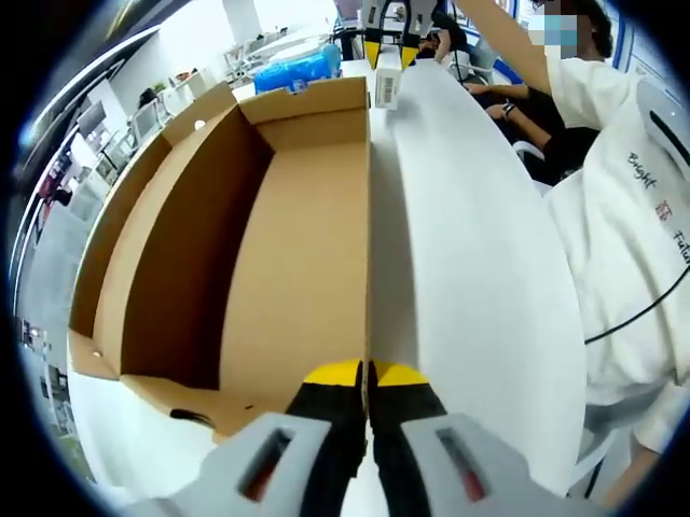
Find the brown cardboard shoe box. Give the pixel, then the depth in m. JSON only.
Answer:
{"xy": [280, 238], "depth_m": 0.201}

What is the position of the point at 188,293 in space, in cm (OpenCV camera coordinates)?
(-14.5, 2.7, 14.9)

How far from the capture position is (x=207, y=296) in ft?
0.564

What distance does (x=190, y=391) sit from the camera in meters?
0.104

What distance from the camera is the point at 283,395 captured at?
0.143 metres

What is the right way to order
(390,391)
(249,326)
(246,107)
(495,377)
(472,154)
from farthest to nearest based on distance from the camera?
(472,154) → (246,107) → (249,326) → (495,377) → (390,391)

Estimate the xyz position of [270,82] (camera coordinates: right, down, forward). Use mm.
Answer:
(-112, -219, 196)

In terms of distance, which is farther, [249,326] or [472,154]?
[472,154]

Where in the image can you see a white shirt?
(635, 247)

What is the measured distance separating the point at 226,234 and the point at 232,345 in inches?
4.42

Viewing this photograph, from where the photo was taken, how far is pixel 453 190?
214mm

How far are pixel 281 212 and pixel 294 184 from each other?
1.61 inches

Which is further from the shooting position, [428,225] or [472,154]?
[472,154]

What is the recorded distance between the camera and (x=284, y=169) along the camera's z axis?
0.824 ft

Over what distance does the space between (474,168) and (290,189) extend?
21.3cm

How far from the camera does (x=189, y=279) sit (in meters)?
0.152

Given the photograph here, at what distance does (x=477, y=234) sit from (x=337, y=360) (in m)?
0.161

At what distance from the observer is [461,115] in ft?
0.930

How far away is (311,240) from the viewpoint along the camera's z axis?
0.195 metres
